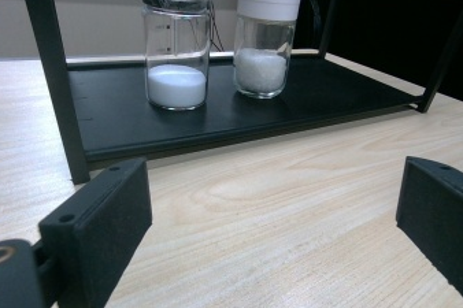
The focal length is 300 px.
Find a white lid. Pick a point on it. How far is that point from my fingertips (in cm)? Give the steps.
Where the fingertips would meet: at (274, 169), depth: about 11.4 cm
White lid: at (267, 2), depth: about 26.3 cm
Ahead = object depth - fingertip depth = 26.3 - 11.4 = 14.9 cm
Right of the fingertips: about 0.7 cm
Down from the fingertips: about -13.8 cm
Total distance = sqrt(ahead^2 + right^2 + down^2) = sqrt(14.9^2 + 0.7^2 + (-13.8)^2) = 20.3 cm
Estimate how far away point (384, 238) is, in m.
0.18
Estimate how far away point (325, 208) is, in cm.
19.8
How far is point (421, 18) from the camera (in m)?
0.87
